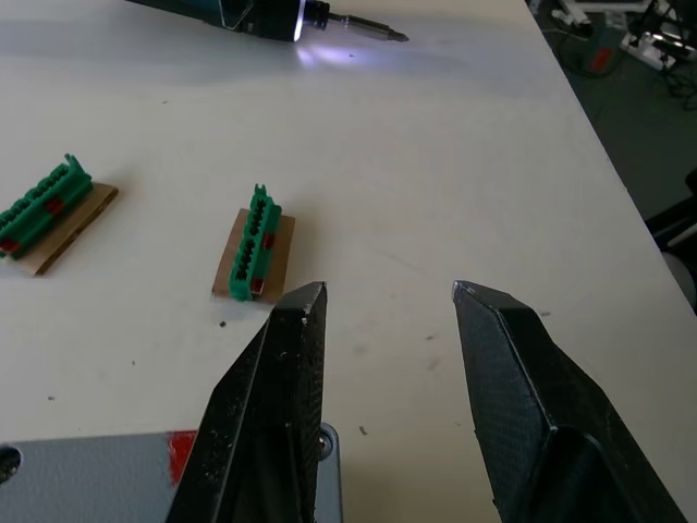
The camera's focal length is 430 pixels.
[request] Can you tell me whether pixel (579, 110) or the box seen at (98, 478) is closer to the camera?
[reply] the box seen at (98, 478)
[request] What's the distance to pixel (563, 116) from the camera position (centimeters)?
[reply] roughly 26.2 centimeters
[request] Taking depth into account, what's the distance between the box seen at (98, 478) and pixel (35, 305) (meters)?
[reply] roughly 0.106 meters
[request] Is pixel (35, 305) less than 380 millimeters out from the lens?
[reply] yes
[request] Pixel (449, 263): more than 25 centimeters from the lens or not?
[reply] no
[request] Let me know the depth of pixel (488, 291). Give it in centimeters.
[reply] roughly 9.1 centimeters
